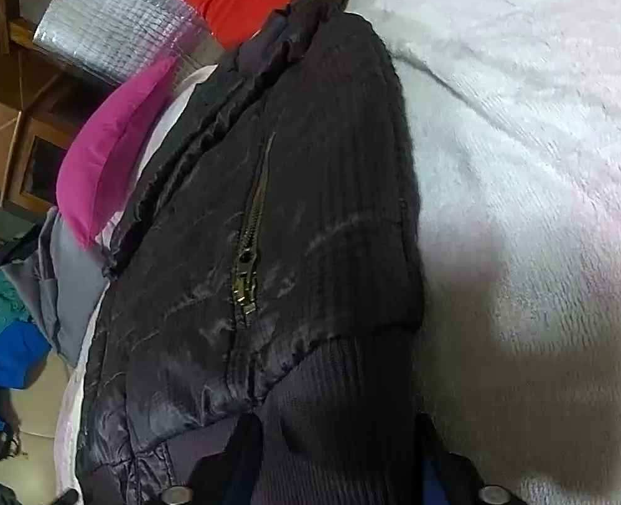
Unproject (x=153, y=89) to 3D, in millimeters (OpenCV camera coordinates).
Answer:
(-292, -315, 632)

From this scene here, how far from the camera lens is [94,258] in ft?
2.503

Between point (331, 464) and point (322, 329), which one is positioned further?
point (322, 329)

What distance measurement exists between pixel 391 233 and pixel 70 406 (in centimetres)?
75.8

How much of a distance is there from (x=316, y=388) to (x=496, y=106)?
13.5 cm

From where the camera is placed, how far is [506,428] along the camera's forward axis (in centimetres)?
9.3

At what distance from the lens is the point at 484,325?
0.114 metres

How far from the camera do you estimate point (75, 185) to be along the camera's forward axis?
630 mm

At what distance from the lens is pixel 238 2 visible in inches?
29.08

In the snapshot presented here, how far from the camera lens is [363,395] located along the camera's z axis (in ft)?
0.342

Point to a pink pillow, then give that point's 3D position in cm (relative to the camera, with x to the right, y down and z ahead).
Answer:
[117, 145], at (-35.8, -21.3, 63.4)

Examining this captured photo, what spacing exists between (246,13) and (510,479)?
2.996 feet

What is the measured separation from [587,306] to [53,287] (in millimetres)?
990

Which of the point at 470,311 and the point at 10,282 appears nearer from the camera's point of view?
the point at 470,311

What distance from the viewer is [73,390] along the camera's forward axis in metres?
0.641

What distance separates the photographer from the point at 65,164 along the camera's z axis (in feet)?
2.153

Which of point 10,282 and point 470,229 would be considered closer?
point 470,229

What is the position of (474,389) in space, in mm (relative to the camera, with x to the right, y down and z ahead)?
(52, 42, 107)
